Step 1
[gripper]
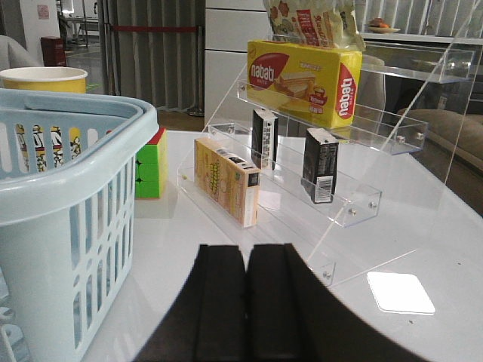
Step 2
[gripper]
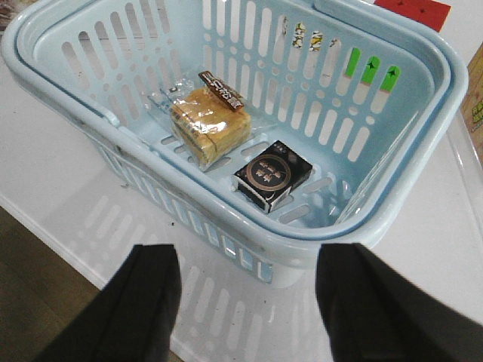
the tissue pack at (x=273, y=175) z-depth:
400 millimetres
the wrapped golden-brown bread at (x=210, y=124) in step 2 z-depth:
415 millimetres
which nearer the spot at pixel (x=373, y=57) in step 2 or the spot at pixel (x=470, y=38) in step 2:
The spot at pixel (x=373, y=57) in step 2
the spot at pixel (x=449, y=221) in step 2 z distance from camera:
412 millimetres
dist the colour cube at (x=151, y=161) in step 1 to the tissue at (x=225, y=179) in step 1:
118 millimetres
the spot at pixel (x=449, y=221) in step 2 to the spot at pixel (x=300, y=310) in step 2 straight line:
198 millimetres
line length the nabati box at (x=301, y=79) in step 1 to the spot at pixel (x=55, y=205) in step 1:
366 millimetres
